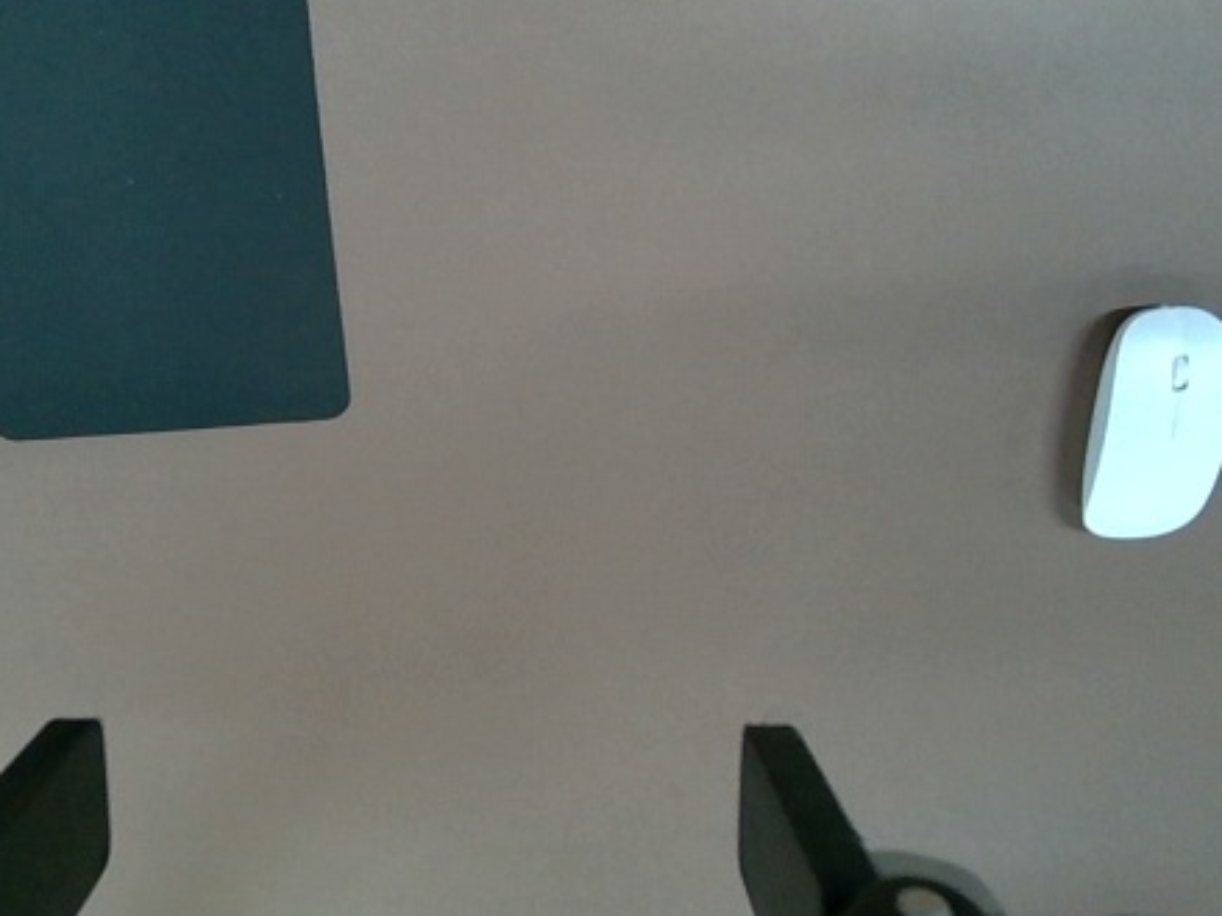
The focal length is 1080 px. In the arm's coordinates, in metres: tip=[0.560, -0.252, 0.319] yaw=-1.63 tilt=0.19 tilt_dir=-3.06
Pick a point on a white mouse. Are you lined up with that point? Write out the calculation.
White mouse: pixel (1164, 405)
Where the gripper would land: (445, 316)
Offset right in the image ≈ 0.319 m
Offset up in the image ≈ -0.043 m
Image right, in the arm's axes = (cos(yaw), sin(yaw)) = (cos(-1.63), sin(-1.63)) = (-0.059, -0.998)
Image up, in the arm's axes = (-sin(yaw), cos(yaw)) = (0.998, -0.059)
Move = offset right × image right + offset up × image up = 0.319 × (-0.059, -0.998) + (-0.043) × (0.998, -0.059) = (-0.062, -0.316) m
Target = tip + move = (0.560, -0.252) + (-0.062, -0.316) = (0.498, -0.568) m
Distance to move = √((-0.062)² + (-0.316)²) = 0.322 m
Lined up (within 0.02 m)? 0.322 ≥ 0.02, so no
